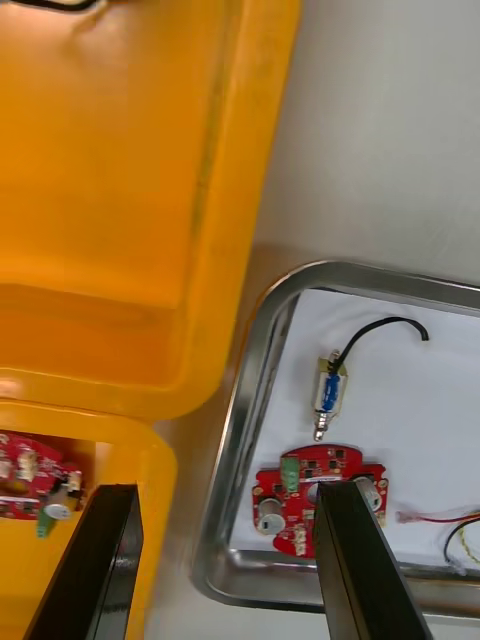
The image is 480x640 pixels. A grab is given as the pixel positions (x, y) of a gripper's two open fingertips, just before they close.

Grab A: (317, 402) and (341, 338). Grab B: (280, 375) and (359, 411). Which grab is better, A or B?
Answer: B

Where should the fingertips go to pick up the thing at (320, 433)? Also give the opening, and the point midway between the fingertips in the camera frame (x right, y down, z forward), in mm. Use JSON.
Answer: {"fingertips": [[293, 375], [357, 390]], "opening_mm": 41, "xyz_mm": [56, 43, 231]}

